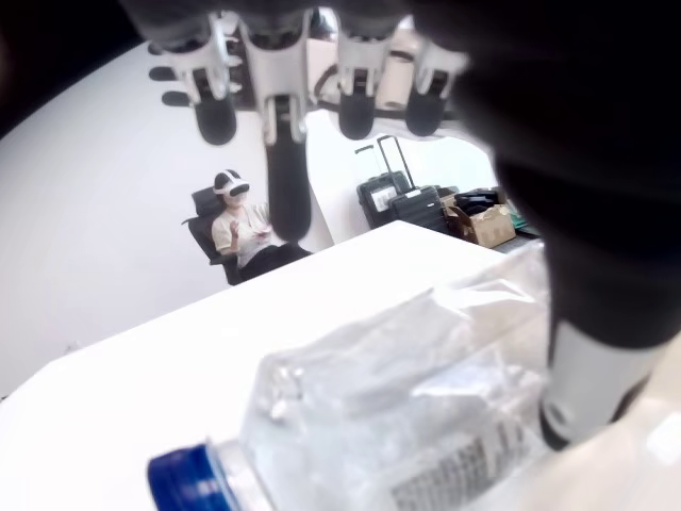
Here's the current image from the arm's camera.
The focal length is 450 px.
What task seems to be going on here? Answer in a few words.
Robot hand handling a plastic bottle
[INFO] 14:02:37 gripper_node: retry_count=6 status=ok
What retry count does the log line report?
The log line reports a retry count of 6.
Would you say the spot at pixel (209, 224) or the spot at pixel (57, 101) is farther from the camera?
The spot at pixel (57, 101)
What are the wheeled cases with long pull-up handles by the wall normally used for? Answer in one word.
Travel
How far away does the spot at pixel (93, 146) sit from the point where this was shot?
Around 321 cm
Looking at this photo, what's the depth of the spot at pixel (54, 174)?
Around 318 cm
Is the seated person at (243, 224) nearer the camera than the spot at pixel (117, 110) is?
Yes
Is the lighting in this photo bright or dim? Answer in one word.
Bright
